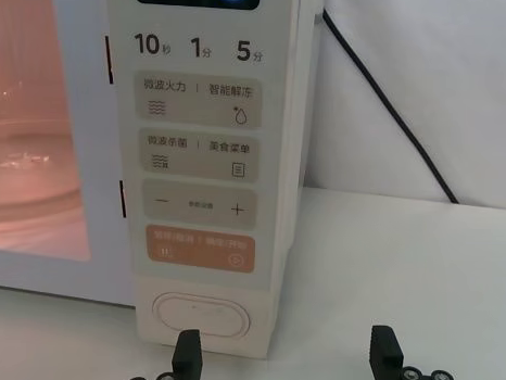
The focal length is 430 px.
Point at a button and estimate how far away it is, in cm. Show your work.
Pixel: (220, 318)
Opposite edges: (154, 308), (248, 322)
Apparent span = √((248 − 154)² + (322 − 308)²) = 95 px
Real span ≈ 5.5 cm
Distance = focal length × real span ÷ apparent span = 430 × 5.5 ÷ 95 = 24.9 cm
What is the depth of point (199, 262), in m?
0.226
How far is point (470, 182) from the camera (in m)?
0.472
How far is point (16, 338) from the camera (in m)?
0.274
